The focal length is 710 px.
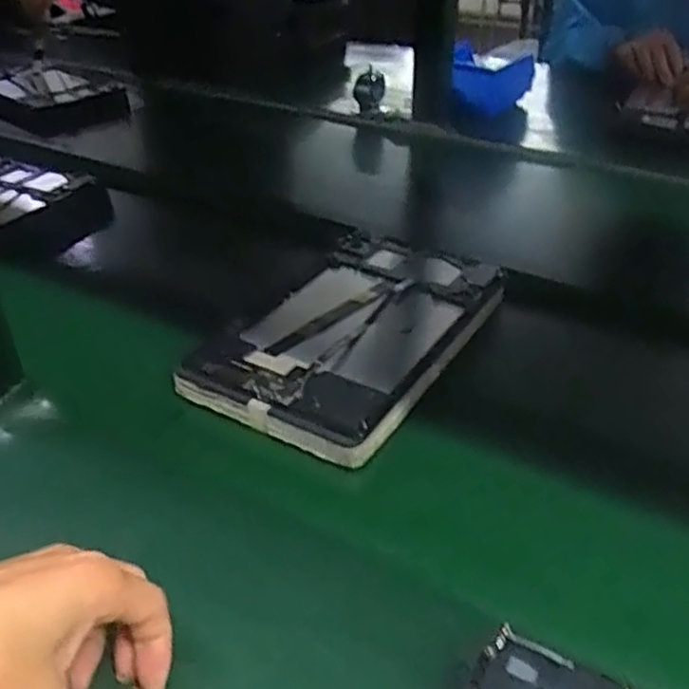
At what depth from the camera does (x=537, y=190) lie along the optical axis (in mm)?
955

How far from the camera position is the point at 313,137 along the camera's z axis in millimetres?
1025

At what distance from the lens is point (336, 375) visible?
1.612 feet

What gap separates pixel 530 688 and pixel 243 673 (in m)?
0.132

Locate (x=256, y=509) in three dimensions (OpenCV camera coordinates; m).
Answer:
(-0.053, 0.099, 0.429)

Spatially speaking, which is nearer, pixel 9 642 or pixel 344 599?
pixel 9 642

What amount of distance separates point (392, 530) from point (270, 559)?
75 mm

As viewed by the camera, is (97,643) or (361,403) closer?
(97,643)

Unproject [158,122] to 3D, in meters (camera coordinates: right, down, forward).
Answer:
(-0.297, -0.355, 1.141)

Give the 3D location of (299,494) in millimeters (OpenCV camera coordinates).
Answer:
(-27, 92, 435)

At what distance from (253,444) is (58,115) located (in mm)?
851

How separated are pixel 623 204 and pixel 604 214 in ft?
0.089

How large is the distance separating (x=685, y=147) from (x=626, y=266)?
0.162 meters

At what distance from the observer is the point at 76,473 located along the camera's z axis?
0.478 meters

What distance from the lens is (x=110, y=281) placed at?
80.3 cm

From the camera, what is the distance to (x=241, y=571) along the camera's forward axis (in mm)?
389

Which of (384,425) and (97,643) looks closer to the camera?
(97,643)

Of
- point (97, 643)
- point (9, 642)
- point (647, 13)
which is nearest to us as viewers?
point (9, 642)

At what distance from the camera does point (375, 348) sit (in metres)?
0.521

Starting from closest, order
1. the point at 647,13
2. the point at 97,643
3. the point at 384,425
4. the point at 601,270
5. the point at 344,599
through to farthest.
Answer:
the point at 97,643, the point at 344,599, the point at 384,425, the point at 601,270, the point at 647,13

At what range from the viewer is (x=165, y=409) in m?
0.505

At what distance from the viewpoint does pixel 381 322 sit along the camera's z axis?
21.55 inches

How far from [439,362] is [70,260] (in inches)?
17.70
